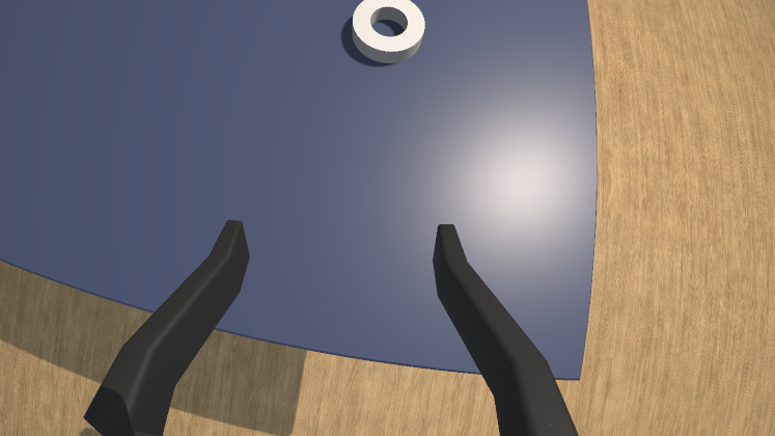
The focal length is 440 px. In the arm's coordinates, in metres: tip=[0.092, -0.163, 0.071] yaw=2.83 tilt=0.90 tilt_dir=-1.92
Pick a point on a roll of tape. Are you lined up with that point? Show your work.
Roll of tape: pixel (392, 12)
Spot straight below the gripper: (341, 272)
Gap right in the picture ≈ 0.038 m
Gap up in the picture ≈ 0.221 m
Picture right, in the arm's axes = (cos(yaw), sin(yaw)) = (cos(2.83), sin(2.83)) = (-0.952, 0.307)
Picture up, in the arm's axes = (-sin(yaw), cos(yaw)) = (-0.307, -0.952)
Move = gap right × picture right + gap up × picture up = 0.038 × (-0.952, 0.307) + 0.221 × (-0.307, -0.952) = (-0.104, -0.199) m
New position = tip + move = (0.092, -0.163) + (-0.104, -0.199) = (-0.012, -0.362) m
Distance to move = √((-0.104)² + (-0.199)²) = 0.225 m
Lined up (within 0.02 m)? 0.225 ≥ 0.02, so no
